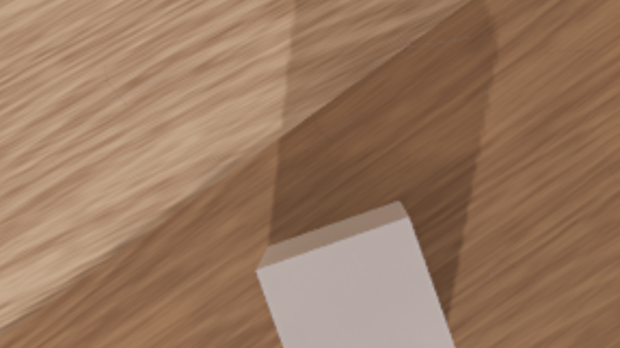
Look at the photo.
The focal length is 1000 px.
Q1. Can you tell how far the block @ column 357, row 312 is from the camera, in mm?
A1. 246

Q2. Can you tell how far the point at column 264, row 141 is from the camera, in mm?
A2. 284

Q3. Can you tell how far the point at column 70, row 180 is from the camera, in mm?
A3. 287

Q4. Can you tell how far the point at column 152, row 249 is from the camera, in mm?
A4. 286

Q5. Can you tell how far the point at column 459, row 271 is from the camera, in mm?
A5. 284

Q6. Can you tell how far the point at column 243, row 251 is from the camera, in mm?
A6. 285

